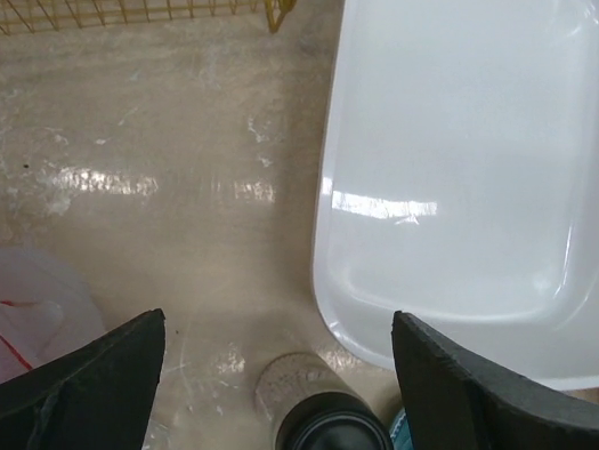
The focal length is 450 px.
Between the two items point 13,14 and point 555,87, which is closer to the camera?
point 13,14

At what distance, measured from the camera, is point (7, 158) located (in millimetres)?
295

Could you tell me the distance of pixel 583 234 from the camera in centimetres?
37.8

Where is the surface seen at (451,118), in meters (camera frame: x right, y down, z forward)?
(0.124, -0.087, 0.364)

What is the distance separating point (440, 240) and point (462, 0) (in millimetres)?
197

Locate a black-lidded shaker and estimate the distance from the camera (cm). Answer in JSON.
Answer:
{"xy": [328, 434], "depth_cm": 22.5}

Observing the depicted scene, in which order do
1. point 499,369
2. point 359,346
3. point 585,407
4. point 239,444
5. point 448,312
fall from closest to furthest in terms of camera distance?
point 585,407 → point 499,369 → point 359,346 → point 239,444 → point 448,312

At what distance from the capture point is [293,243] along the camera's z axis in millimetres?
336

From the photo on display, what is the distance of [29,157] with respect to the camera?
29.8 cm

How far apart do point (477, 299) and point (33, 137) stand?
0.355 m

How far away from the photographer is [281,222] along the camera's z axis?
1.098ft

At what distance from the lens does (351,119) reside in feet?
1.128

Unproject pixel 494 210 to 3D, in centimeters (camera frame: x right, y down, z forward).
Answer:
(16.4, -1.2, 37.2)

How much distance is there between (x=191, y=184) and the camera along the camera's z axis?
0.321 m

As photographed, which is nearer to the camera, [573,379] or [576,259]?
[573,379]

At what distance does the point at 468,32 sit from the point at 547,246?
0.632 feet

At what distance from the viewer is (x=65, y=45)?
0.305 metres

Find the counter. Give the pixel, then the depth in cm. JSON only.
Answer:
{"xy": [158, 194], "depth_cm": 31.6}

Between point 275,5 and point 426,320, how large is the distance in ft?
0.881
